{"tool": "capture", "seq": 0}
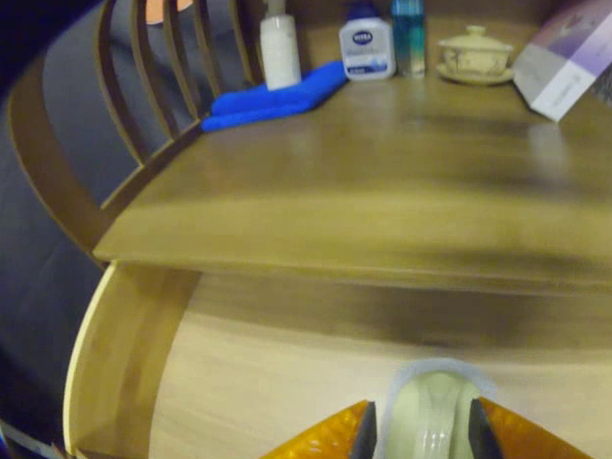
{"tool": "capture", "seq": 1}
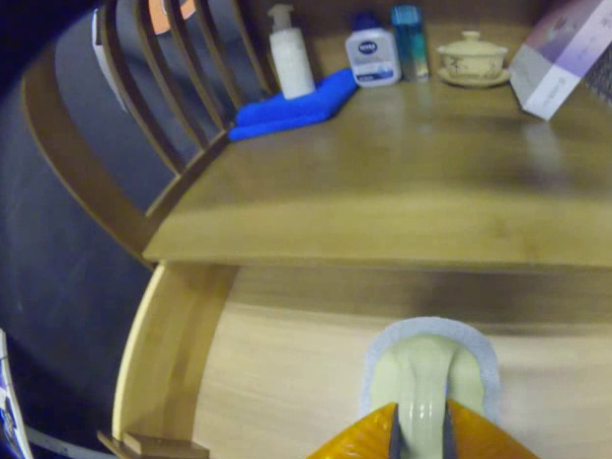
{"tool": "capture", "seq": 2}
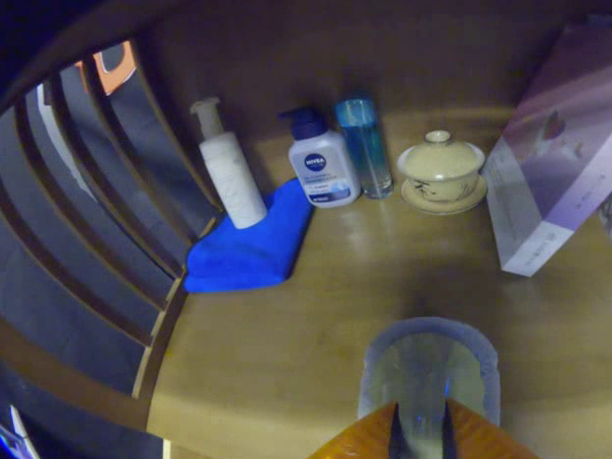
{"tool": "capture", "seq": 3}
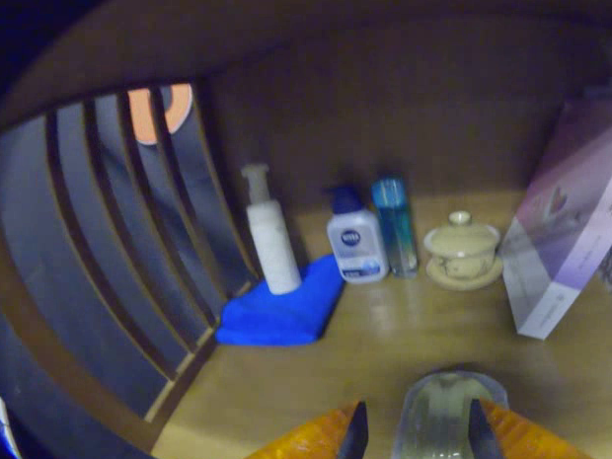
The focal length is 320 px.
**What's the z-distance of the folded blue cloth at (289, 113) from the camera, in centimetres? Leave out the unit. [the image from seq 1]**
34.5

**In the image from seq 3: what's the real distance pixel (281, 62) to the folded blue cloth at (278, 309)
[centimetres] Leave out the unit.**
32.6

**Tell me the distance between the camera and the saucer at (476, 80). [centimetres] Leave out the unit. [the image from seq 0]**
26.5

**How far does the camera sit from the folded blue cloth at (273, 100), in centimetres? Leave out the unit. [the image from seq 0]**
30.5

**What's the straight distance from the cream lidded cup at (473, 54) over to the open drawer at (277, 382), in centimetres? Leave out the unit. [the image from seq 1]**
42.1

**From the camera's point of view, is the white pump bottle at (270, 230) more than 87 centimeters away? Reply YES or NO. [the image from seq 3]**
NO

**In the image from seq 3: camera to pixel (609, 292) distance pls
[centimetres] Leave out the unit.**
20.1

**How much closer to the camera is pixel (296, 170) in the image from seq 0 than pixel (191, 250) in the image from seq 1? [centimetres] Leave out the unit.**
4.4

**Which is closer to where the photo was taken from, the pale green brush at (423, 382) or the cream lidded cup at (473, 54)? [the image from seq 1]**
pale green brush

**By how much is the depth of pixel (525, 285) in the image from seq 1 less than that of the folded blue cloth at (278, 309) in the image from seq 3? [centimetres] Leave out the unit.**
12.5

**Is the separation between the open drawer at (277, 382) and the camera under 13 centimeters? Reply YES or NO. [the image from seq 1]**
NO

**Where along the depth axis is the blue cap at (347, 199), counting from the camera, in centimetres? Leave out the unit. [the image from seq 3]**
34.6

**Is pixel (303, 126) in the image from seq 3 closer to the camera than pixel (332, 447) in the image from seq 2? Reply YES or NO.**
NO

